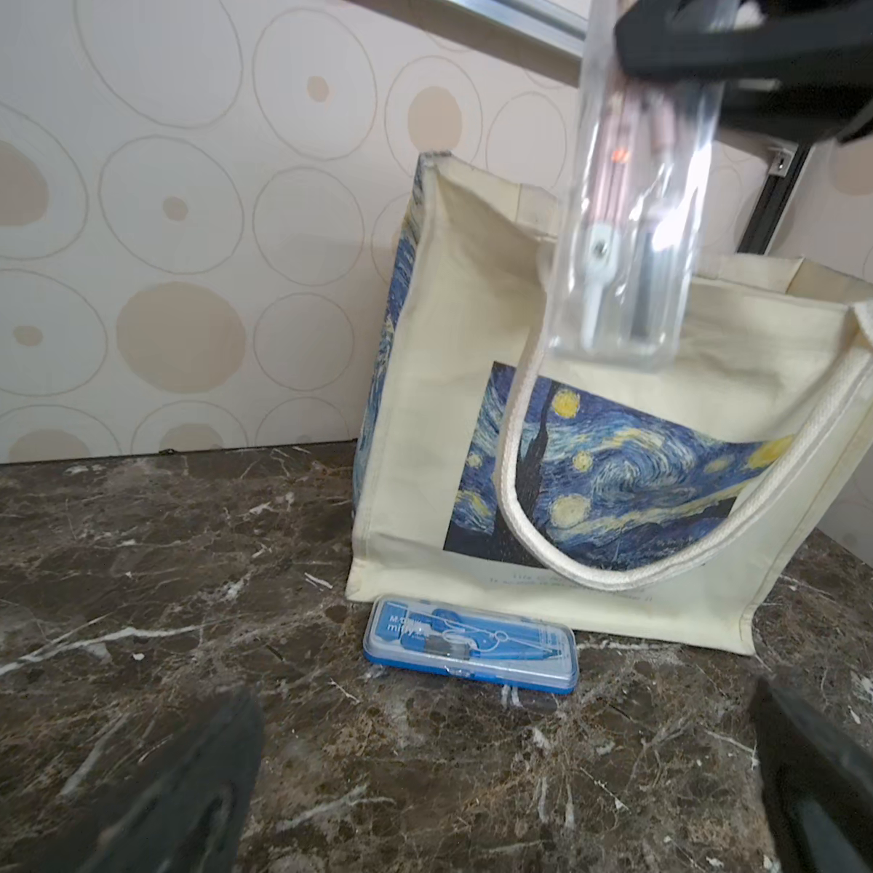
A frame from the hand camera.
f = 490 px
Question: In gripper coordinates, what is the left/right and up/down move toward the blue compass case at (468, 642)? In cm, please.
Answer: The in-plane displacement from the gripper axis to the blue compass case at (468, 642) amounts to 2.7 centimetres to the left and 20.1 centimetres down.

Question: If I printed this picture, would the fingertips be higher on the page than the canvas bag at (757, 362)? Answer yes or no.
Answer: No.

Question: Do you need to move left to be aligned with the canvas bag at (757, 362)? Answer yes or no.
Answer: No

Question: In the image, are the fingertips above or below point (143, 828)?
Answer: The fingertips appear above point (143, 828) in the image.

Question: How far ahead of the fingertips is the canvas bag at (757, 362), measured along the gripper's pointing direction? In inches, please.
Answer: Roughly 8.4 inches ahead of the tips.

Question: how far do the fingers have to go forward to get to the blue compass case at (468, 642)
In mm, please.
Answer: That'd be 194 millimetres.

